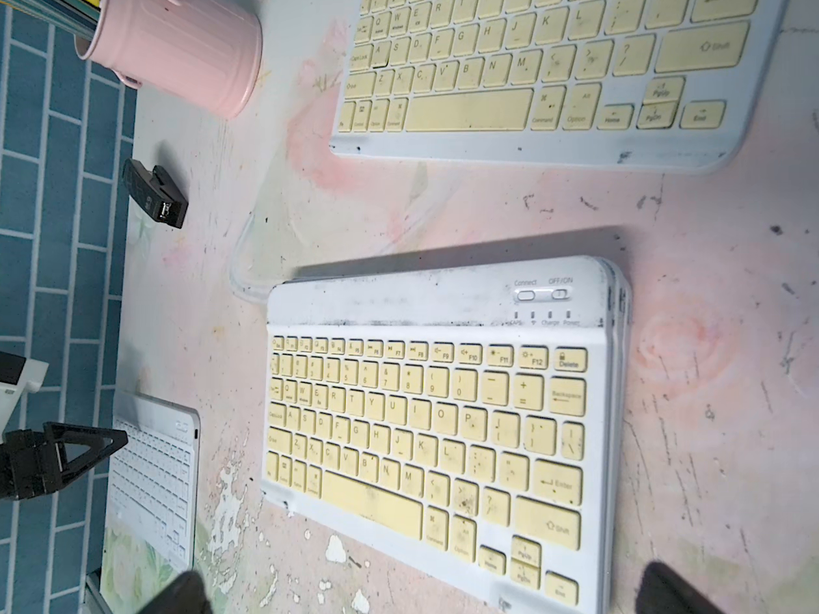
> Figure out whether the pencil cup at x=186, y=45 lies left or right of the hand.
left
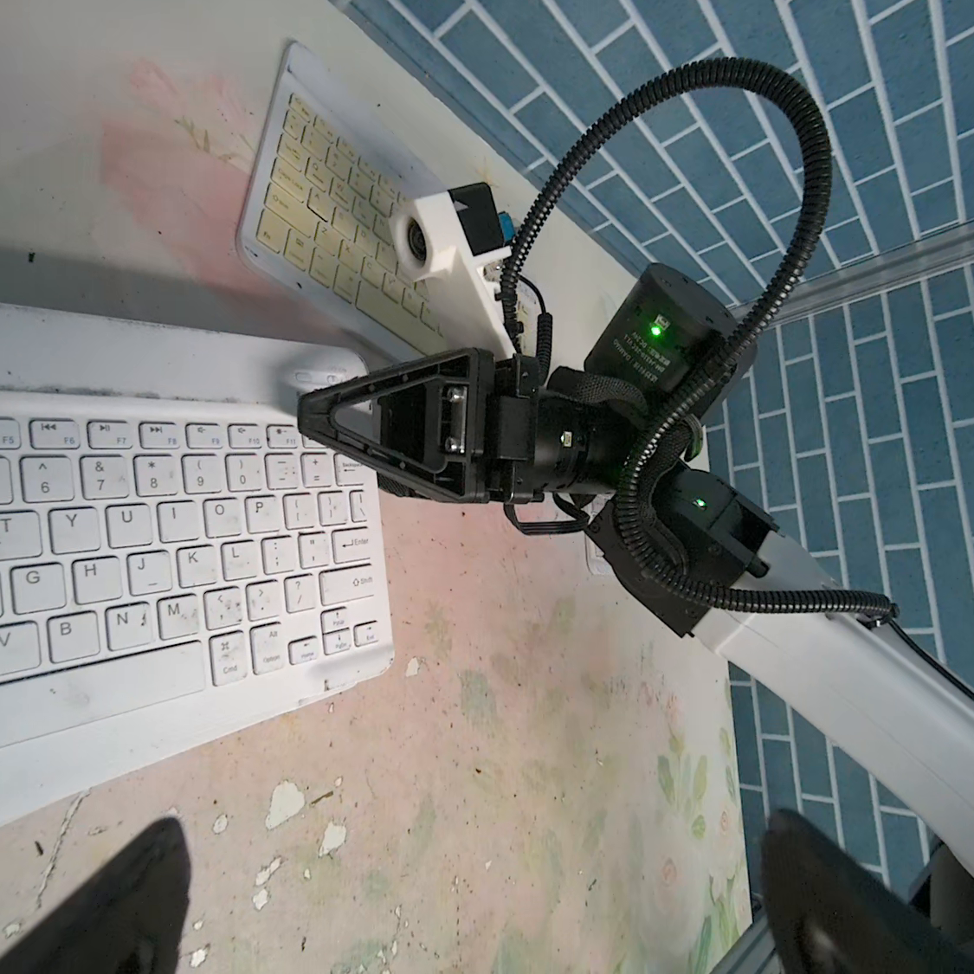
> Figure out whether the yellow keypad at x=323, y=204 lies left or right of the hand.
left
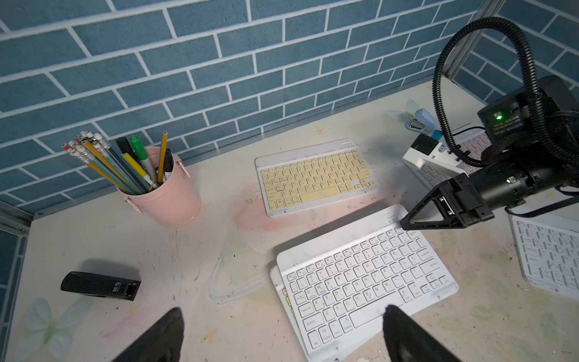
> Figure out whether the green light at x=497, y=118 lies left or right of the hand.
right
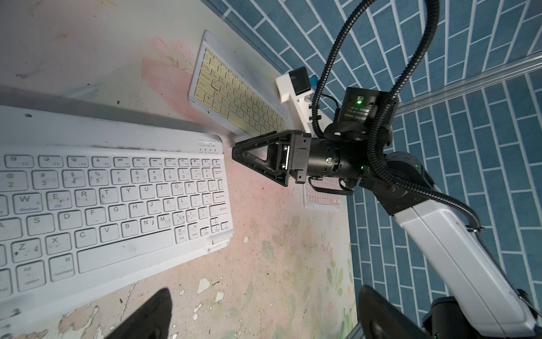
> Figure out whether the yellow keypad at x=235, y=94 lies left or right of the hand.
left
